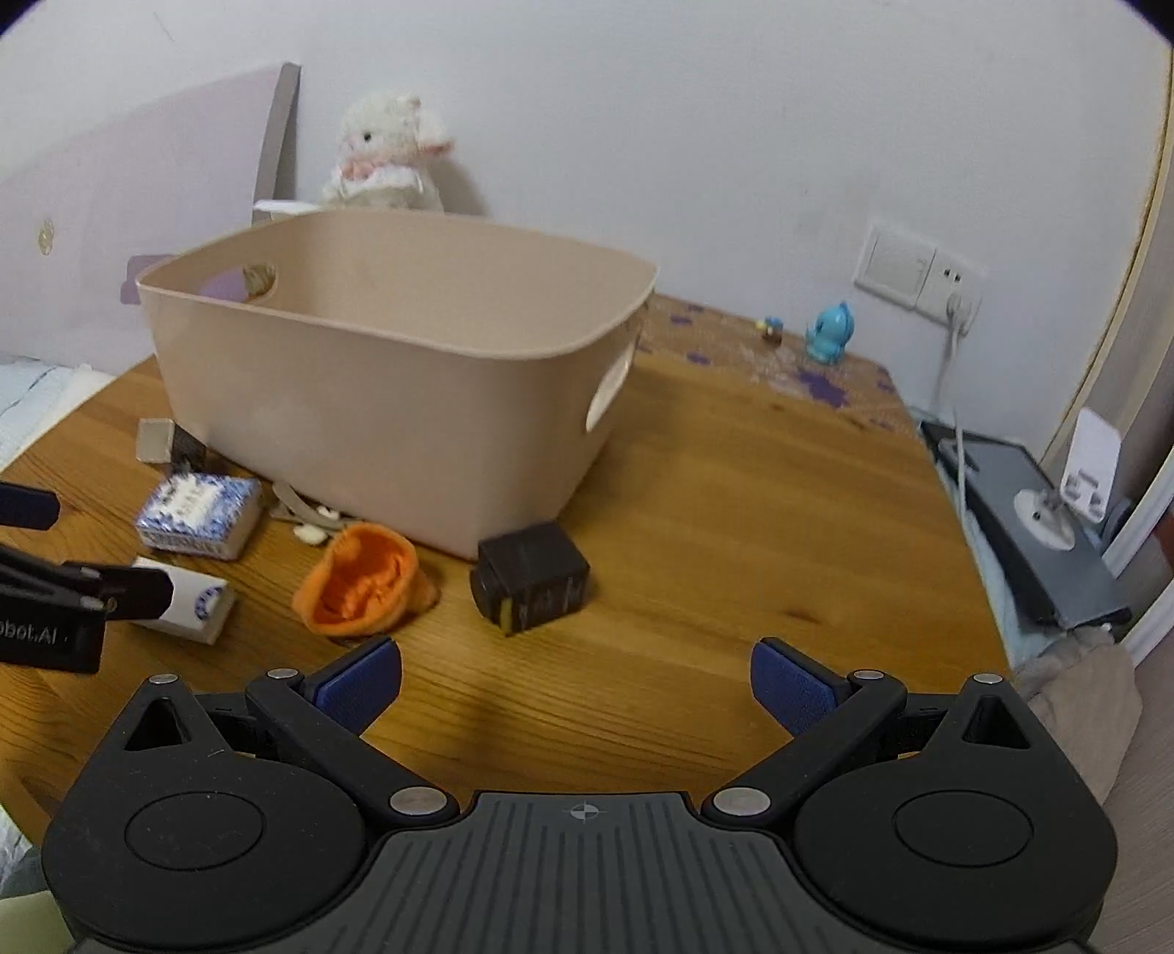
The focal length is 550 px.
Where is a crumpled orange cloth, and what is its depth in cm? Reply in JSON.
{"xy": [364, 584], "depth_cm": 22.0}
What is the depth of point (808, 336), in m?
0.575
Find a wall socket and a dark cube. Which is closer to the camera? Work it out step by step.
Wall socket: at (918, 276), depth ~ 53.1 cm
Dark cube: at (533, 577), depth ~ 22.4 cm
Compare the depths: 22.4 < 53.1
Answer: dark cube
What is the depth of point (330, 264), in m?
0.378
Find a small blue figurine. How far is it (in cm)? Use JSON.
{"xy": [830, 335], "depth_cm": 54.3}
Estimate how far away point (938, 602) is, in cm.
29.5
